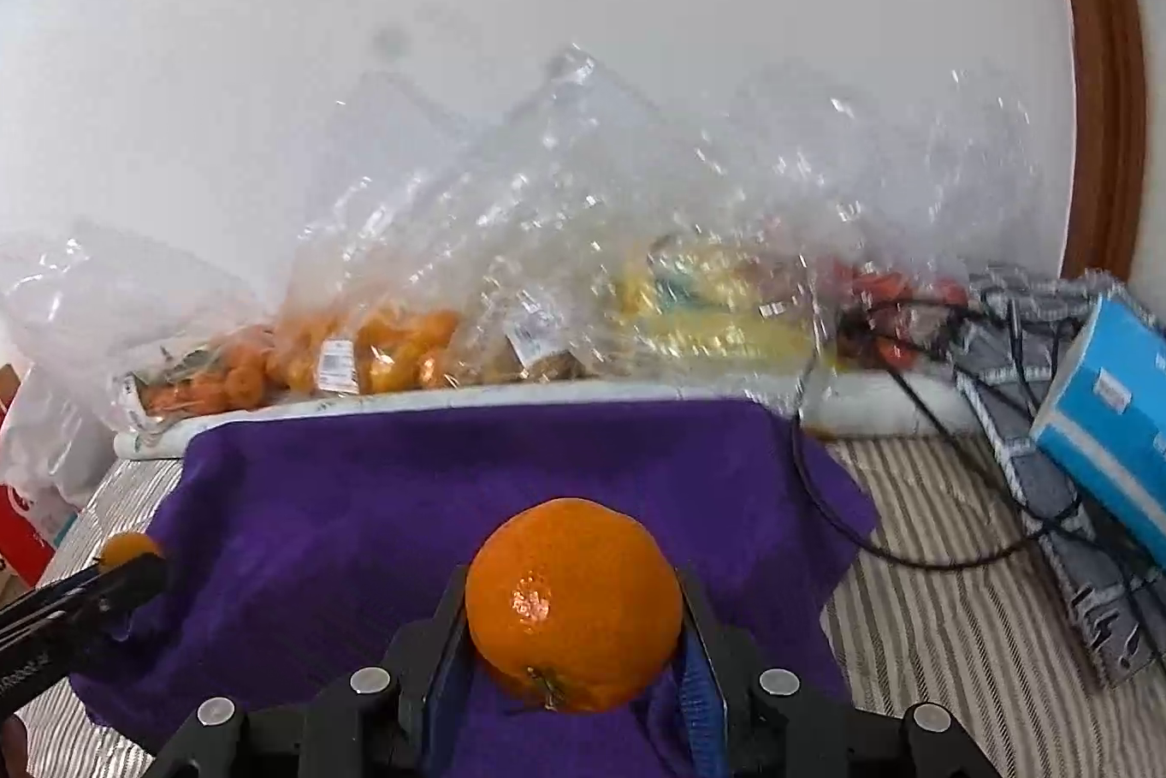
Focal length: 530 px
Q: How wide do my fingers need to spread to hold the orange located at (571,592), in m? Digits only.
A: 0.040
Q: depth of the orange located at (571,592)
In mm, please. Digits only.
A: 91
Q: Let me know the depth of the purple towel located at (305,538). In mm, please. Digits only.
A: 258
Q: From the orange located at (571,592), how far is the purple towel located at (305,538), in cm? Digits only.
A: 22.3
